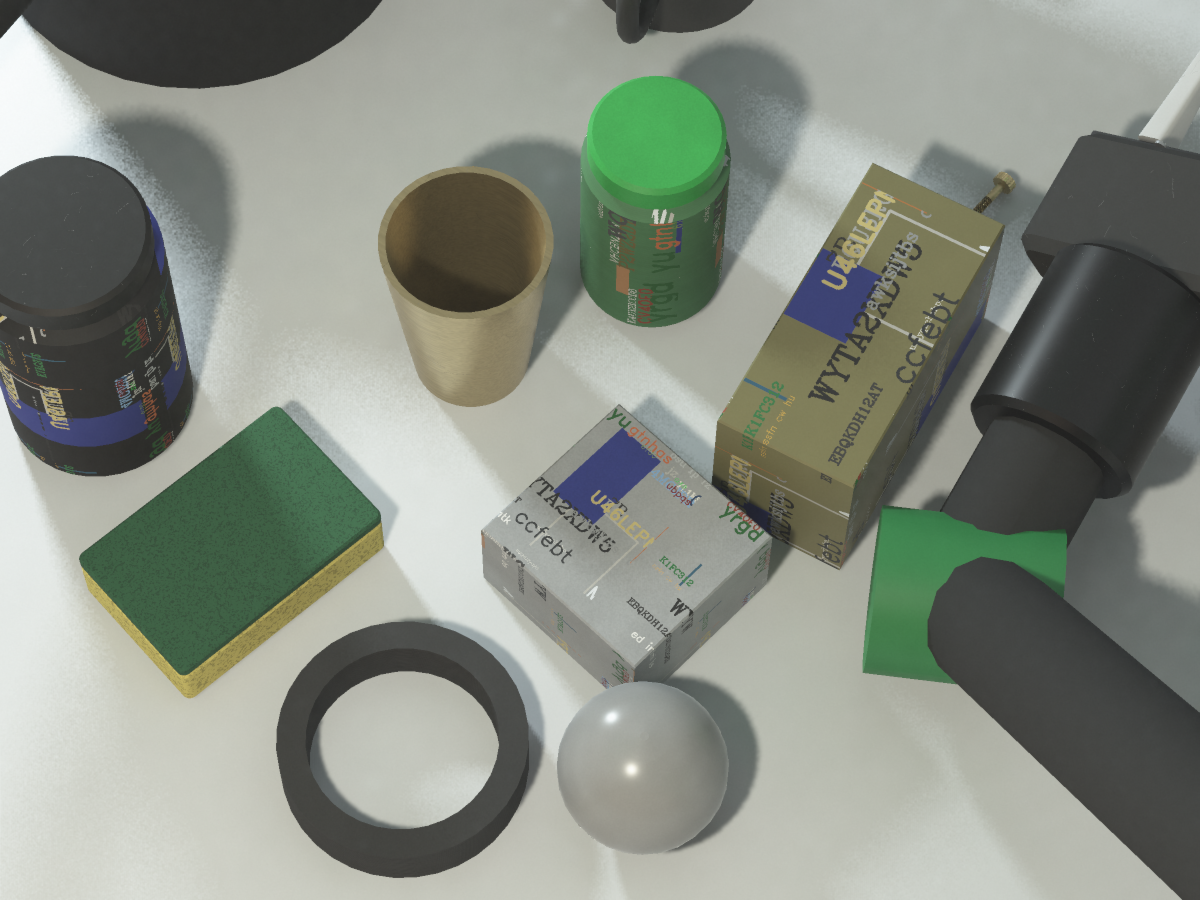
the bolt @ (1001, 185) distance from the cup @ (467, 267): 0.24 m
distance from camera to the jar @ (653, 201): 1.36 m
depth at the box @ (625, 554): 1.36 m
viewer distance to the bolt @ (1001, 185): 1.48 m
